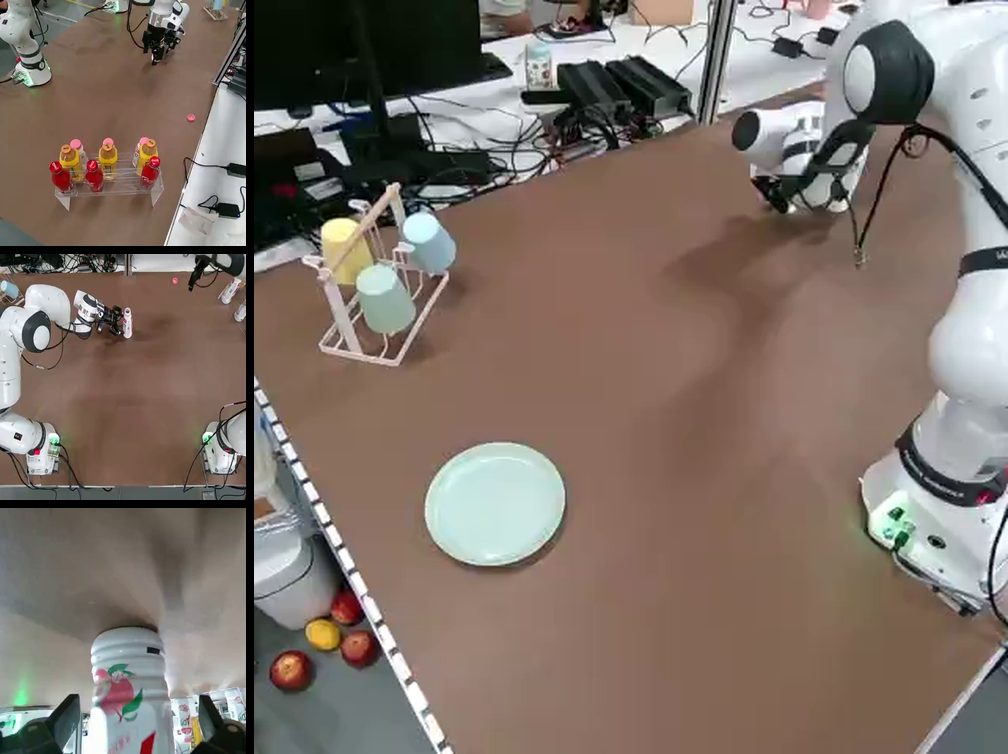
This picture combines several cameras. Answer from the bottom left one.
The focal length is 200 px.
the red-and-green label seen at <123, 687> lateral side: left
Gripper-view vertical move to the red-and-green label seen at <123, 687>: up
